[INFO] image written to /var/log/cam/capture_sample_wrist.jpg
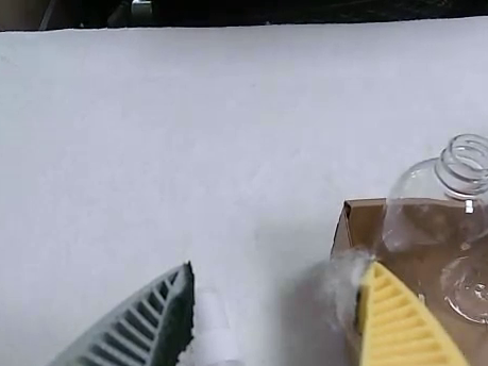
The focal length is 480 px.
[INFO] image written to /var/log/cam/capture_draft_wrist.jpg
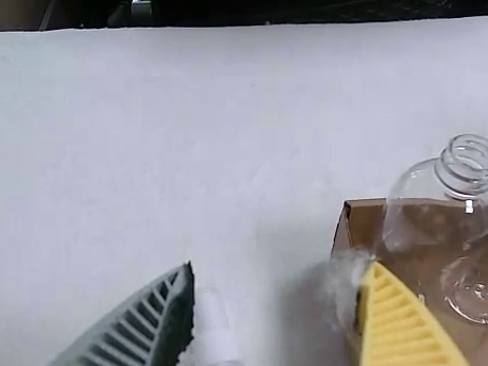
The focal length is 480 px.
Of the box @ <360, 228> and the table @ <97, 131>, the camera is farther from the table.
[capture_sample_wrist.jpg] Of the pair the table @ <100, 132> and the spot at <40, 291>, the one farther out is the table @ <100, 132>.
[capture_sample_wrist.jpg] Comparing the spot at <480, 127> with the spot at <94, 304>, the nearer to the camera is the spot at <94, 304>.
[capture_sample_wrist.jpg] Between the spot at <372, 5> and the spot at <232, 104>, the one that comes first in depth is the spot at <232, 104>.
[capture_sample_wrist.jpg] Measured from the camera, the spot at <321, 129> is 12.4 inches away.
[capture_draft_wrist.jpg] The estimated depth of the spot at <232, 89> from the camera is 13.0 inches.
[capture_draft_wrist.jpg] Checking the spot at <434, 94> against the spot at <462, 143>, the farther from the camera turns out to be the spot at <434, 94>.
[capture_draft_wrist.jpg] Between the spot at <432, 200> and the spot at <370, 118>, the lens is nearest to the spot at <432, 200>.
